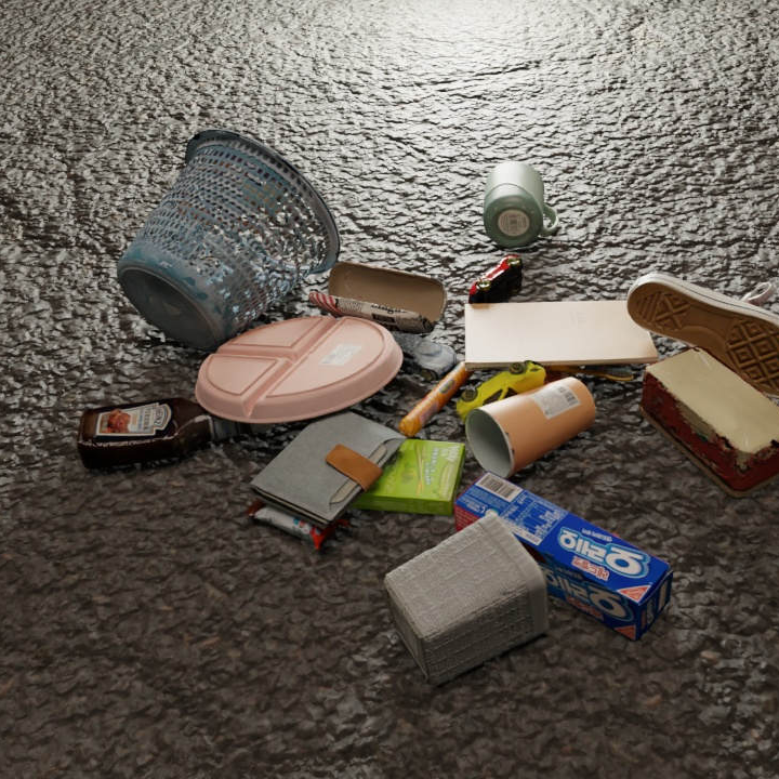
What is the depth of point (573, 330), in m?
1.131
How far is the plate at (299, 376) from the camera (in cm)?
109.6
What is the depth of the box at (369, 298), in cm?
120.0
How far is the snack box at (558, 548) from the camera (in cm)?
90.6
